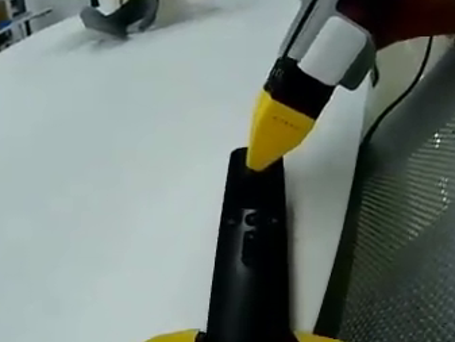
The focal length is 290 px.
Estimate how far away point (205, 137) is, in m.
0.236
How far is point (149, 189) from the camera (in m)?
0.193
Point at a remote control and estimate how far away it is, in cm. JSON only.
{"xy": [246, 273], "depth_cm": 12.5}
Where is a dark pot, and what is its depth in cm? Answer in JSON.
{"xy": [122, 11], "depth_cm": 48.1}
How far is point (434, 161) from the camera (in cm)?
14.5
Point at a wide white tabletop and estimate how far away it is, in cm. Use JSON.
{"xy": [47, 195], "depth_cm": 18.6}
